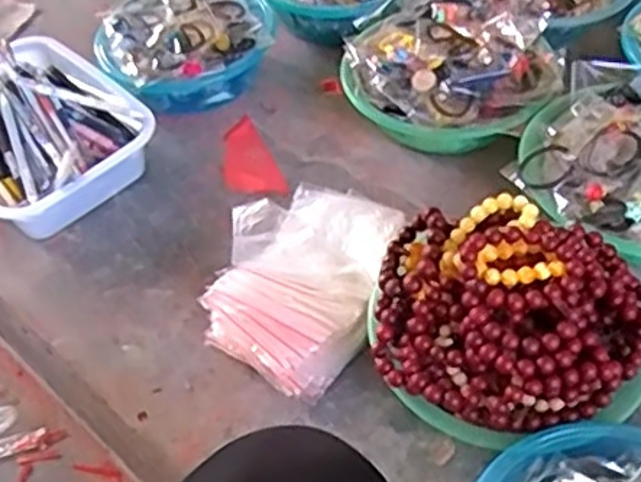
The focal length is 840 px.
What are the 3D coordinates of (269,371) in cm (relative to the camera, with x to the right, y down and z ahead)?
(-4.7, 11.9, 76.6)

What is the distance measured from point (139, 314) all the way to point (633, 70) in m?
0.58

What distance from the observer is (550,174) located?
0.84 meters

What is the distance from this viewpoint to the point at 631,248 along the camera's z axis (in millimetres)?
807

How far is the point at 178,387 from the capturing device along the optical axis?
31.58 inches

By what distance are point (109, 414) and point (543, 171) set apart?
1.605 ft

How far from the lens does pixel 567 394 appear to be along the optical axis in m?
0.67

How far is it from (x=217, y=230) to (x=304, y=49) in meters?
0.32

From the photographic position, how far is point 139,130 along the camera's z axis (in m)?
0.94

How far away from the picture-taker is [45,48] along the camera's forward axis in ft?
3.56

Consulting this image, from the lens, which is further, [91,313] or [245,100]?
[245,100]

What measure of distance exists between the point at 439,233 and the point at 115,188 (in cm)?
40.5

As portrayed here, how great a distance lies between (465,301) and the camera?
67.5 centimetres

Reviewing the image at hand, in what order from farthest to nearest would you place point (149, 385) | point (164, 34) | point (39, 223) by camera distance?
point (164, 34)
point (39, 223)
point (149, 385)

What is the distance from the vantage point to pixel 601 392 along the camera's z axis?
68.2 cm

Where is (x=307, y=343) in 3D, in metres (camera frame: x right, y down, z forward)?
(-0.012, 0.093, 0.757)

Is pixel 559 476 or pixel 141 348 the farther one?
pixel 141 348

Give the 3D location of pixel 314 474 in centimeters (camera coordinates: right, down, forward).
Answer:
(-0.3, 12.3, 44.5)

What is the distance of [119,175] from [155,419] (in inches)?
11.41

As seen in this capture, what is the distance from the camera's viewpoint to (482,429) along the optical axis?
687mm

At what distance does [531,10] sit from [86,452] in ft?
2.40

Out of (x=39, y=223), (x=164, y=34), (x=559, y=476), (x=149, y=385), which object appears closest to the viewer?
(x=559, y=476)

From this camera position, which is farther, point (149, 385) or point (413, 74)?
point (413, 74)
